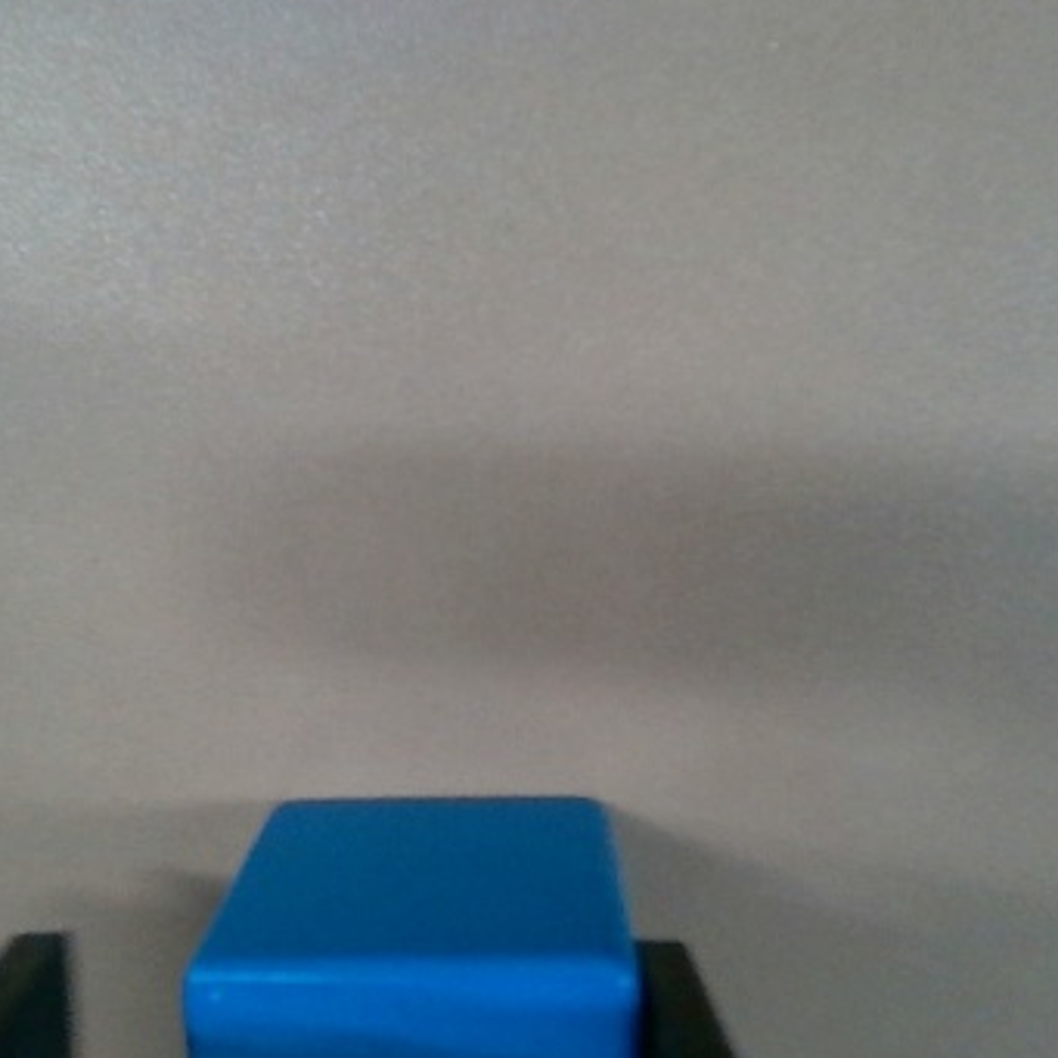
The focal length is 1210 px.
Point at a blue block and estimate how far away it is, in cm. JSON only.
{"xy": [414, 975], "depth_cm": 12.6}
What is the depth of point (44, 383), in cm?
16.3
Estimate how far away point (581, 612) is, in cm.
16.4
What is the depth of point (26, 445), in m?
0.165
